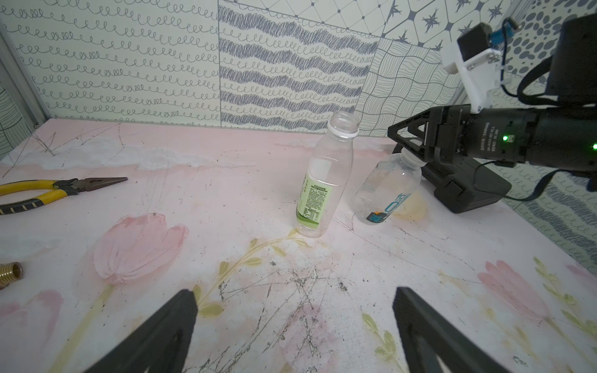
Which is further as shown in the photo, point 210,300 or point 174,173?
point 174,173

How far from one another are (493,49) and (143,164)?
0.57 metres

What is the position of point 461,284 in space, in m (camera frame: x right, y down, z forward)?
(0.287, 0.167, 0.360)

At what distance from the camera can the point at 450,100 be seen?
2.510 feet

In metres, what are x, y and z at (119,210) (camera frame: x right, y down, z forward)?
(-0.279, 0.044, 0.334)

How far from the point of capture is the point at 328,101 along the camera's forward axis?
0.65 meters

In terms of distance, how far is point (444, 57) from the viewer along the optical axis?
0.26 meters

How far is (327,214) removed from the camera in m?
0.33

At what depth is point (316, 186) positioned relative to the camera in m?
0.30

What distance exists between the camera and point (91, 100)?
0.50 m

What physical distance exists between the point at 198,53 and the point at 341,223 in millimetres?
482

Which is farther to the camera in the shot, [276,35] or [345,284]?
[276,35]

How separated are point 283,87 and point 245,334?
21.10 inches

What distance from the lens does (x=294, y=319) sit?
10.69 inches

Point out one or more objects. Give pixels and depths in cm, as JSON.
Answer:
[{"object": "blue-and-white label", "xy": [394, 204], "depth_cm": 37.3}]

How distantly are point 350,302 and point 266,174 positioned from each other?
28.4 cm

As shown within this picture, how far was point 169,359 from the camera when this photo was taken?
0.263 ft

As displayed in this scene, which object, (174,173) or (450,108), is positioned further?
(174,173)
